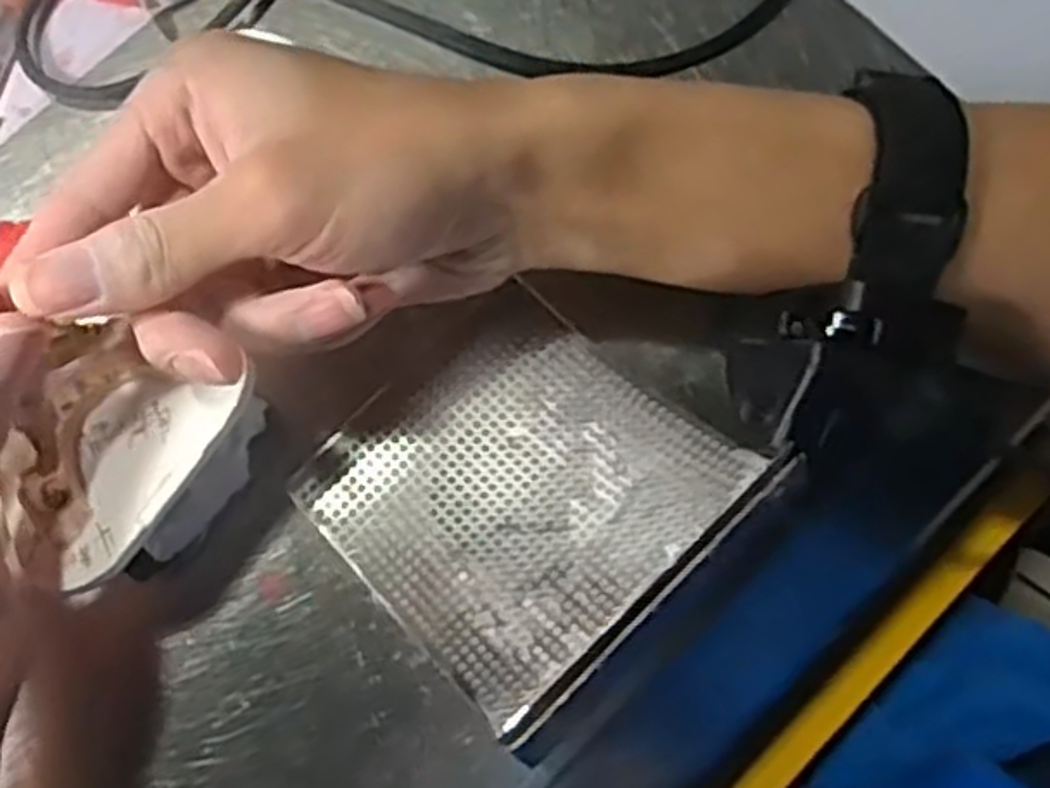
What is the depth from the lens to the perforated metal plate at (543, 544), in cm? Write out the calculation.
Edge pixels: (502, 744), (788, 462)
Real size parallel to the image plane ≈ 11.5 cm
Apparent size = sqrt((788 - 502)^2 + (744 - 462)^2) = 402 px
Focal length ≈ 1080 px
Distance from the camera = focal length * real size / apparent size = 1080 * 11.5 / 402 = 30.9 cm
